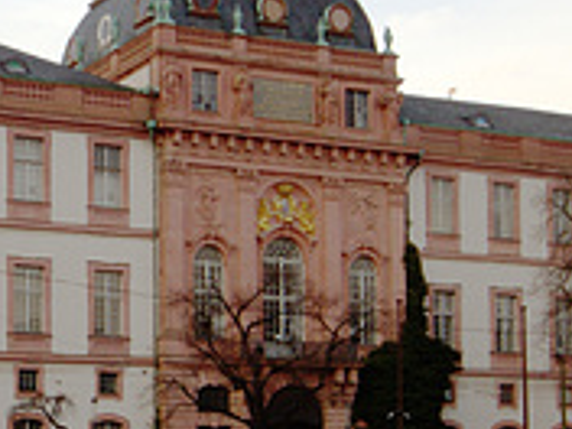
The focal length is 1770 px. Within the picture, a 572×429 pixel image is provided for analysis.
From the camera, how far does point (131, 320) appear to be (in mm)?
64046

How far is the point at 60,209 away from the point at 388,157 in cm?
1429

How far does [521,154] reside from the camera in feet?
250

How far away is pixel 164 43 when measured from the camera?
2571 inches

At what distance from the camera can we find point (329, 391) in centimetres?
6678

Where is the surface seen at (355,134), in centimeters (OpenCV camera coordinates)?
(264, -308, 6955)

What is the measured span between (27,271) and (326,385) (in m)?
12.2

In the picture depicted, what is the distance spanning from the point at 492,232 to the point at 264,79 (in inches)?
506

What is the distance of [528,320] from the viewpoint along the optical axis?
74.9 m

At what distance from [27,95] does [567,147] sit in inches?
1012

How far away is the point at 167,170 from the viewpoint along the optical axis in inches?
2567

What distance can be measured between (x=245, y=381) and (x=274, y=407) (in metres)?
2.81

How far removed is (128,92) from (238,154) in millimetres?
4912

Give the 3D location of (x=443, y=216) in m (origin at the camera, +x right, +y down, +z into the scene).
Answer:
(6.26, 0.06, 73.33)

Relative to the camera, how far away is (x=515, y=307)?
74741 millimetres

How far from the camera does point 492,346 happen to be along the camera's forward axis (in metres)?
73.5

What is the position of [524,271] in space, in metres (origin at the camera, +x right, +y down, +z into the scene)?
(9.69, 2.33, 75.36)

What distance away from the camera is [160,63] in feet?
214
